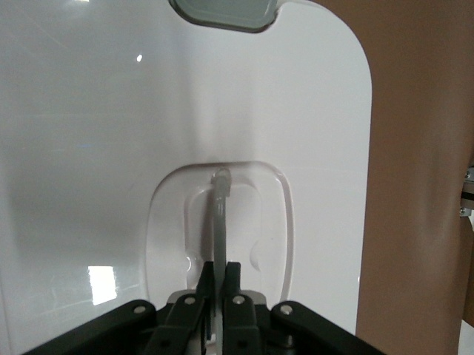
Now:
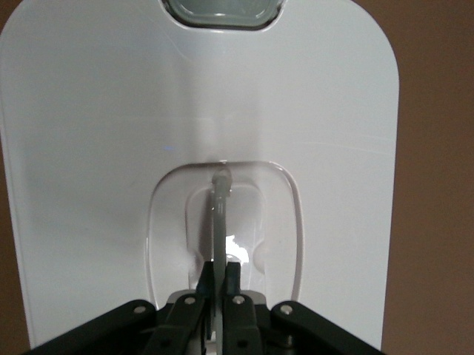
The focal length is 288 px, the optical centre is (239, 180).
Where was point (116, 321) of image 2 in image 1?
on the gripper
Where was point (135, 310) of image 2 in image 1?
on the gripper
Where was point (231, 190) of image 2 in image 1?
moved
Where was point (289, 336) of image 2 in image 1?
on the gripper
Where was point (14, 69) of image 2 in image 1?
out of view
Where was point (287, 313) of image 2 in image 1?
on the gripper
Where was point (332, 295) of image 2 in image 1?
hidden
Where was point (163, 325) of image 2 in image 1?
on the gripper
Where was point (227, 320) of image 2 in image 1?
on the gripper
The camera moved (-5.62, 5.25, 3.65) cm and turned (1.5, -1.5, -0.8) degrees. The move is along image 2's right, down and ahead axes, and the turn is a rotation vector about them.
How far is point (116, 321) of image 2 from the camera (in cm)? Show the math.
Same point in image 1: it moves with the camera, so can't triangulate
Depth by eye ≈ 10.3 cm
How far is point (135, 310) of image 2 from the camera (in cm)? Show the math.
Same point in image 1: it moves with the camera, so can't triangulate
Depth by eye ≈ 10.9 cm
